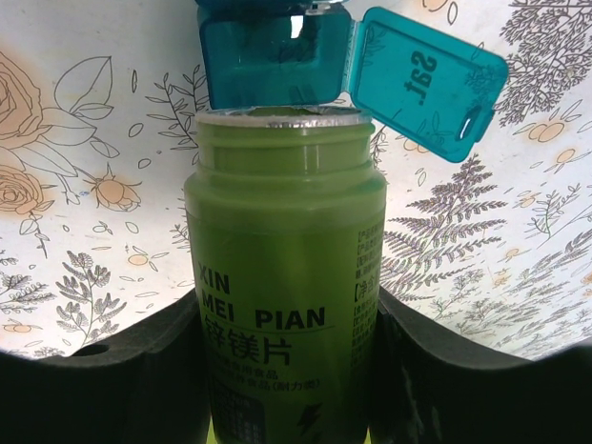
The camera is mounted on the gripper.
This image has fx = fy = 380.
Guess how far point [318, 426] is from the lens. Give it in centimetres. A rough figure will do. Around 9 cm.
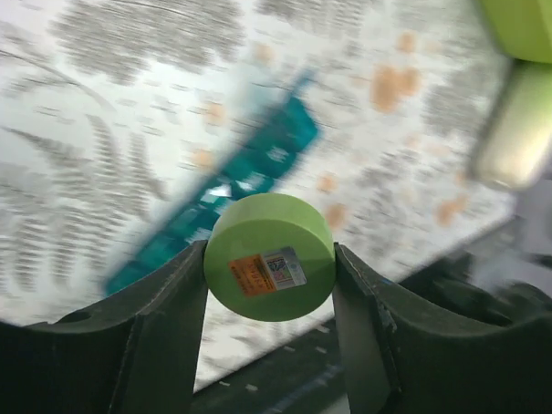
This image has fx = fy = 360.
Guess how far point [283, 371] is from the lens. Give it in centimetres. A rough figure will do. Around 37 cm.
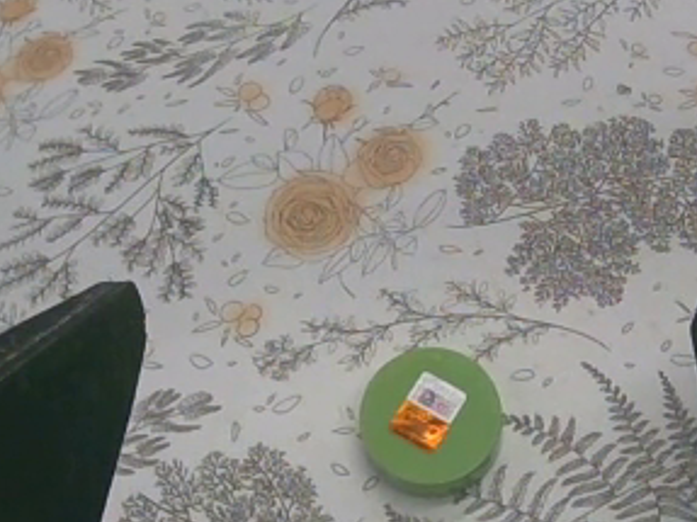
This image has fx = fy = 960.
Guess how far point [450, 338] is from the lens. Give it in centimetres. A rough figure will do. Around 36 cm.
